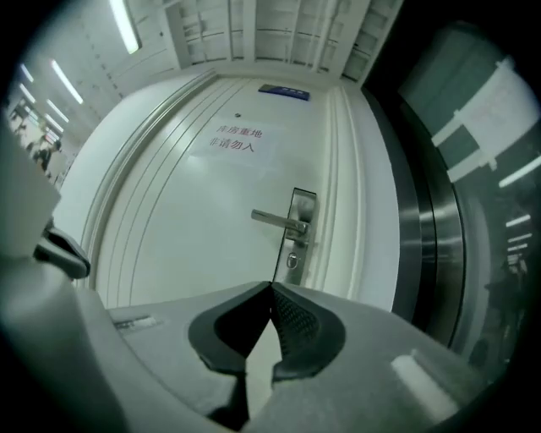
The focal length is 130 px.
**Could you check which is nearer to the camera, pixel column 305, row 243 or pixel column 247, row 128?**
pixel column 305, row 243

**Please tell me the depth of the lever handle as seen from the camera. In centimeters, please.**
27.7

**Between pixel column 218, row 164 and pixel column 256, row 162, how far is it? In centimeters, please.**
12.4

